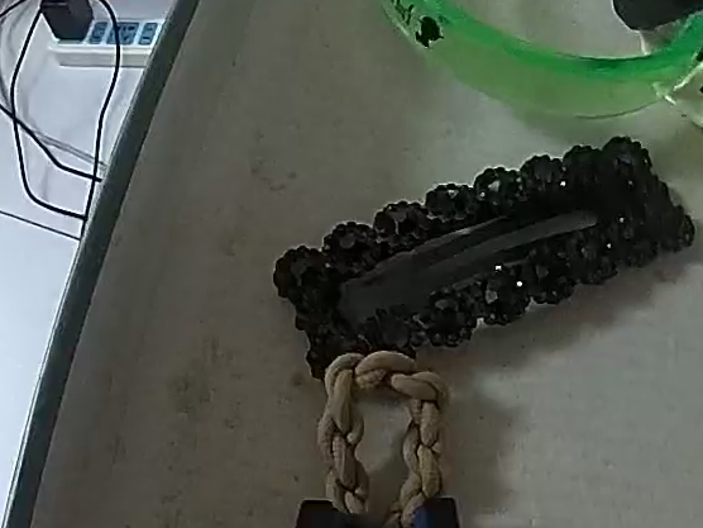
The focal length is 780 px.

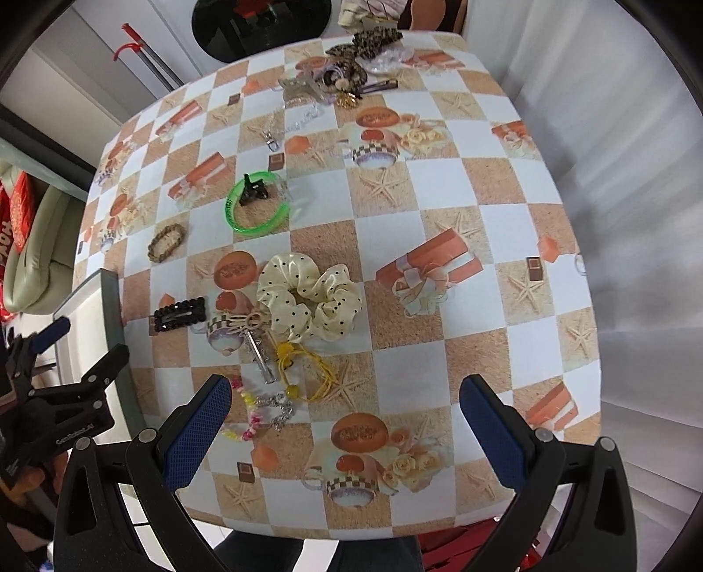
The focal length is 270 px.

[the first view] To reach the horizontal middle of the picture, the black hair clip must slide left.
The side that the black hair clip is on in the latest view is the left.
